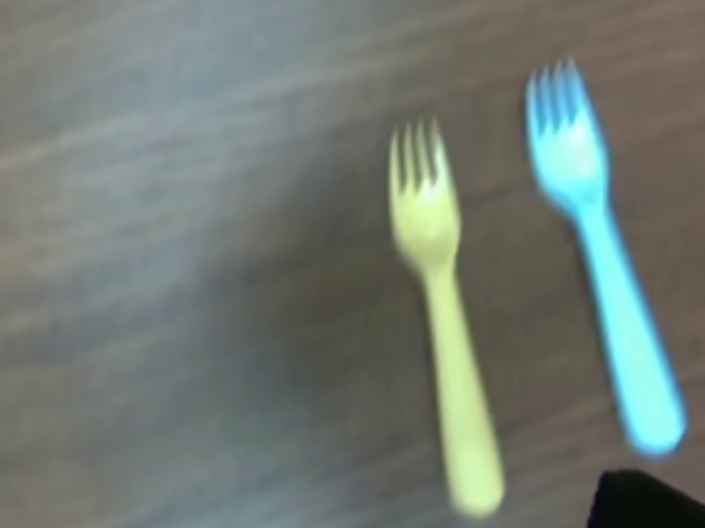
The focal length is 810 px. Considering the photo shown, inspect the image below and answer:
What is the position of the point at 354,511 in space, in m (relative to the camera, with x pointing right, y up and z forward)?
(-0.001, -0.105, 0.356)

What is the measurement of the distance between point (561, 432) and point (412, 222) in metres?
0.108

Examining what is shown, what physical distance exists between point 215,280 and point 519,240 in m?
0.124

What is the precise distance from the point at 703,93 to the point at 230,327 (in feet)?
0.683

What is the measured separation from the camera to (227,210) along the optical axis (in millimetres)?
331

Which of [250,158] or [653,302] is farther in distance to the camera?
[653,302]

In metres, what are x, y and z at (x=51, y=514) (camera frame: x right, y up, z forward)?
(-0.132, -0.111, 0.342)

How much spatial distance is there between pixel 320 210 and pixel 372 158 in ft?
0.098

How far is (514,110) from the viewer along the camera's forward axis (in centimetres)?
33.7

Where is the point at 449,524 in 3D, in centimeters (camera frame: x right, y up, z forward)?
(3.9, -10.9, 36.0)

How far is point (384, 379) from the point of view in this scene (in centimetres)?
34.8

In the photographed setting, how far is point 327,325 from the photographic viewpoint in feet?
1.123

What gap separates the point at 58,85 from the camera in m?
0.315

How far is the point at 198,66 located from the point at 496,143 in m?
0.124

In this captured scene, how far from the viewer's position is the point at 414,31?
1.077 feet

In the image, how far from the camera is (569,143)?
1.091 ft

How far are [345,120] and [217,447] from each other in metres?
0.147

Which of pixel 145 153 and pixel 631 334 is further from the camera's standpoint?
pixel 631 334

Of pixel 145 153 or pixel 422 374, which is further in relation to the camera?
pixel 422 374

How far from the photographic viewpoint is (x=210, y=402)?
34.2 cm

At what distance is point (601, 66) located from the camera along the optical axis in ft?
1.109
